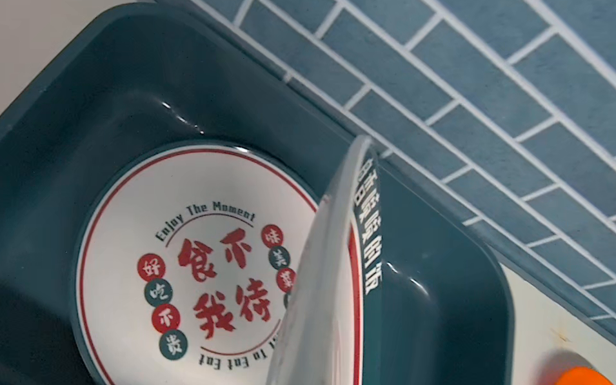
**Question:** Which sits closer to the camera, the point at 584,314 or the point at 604,72, in this frame?
(A) the point at 584,314 (B) the point at 604,72
**Answer:** B

**Question:** Who is nearer to the camera, the point at 469,320 or the point at 184,31?
(A) the point at 469,320 (B) the point at 184,31
**Answer:** B

**Question:** The point at 500,210 — depth?
(A) 76 centimeters (B) 30 centimeters (C) 19 centimeters (D) 47 centimeters
**Answer:** D

